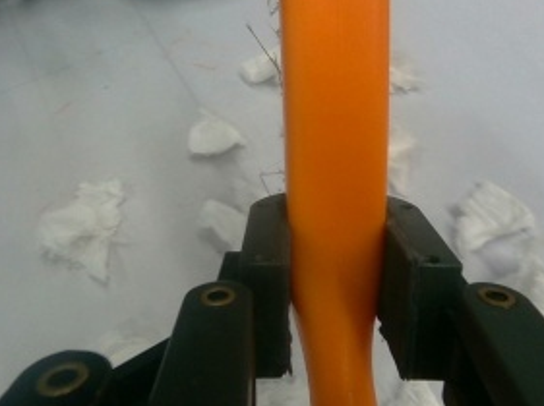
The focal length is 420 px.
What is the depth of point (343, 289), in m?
0.09
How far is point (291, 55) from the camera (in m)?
0.08
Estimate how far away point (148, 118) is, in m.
0.28
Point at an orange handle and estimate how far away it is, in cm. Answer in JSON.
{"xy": [332, 4], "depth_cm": 7.9}
